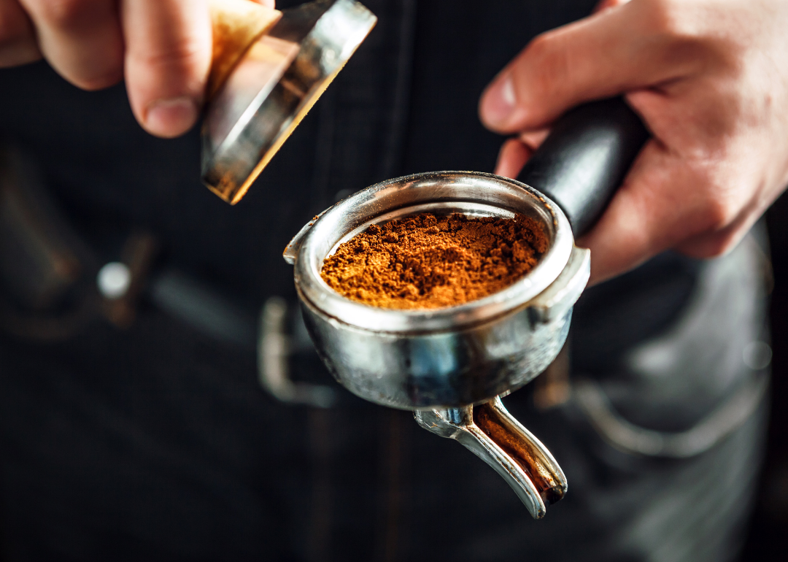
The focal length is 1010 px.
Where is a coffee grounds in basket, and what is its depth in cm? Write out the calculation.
Pixel: (434, 260)
Edges: (321, 274), (546, 244)
Apparent span = √((546 - 321)² + (274 - 244)²) = 227 px
Physical span ≈ 5.6 cm
Depth = focal length × physical span / apparent span = 1010 × 5.6 / 227 = 24.9 cm
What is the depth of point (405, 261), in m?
0.251
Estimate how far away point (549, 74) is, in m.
0.327
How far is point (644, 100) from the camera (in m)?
0.316
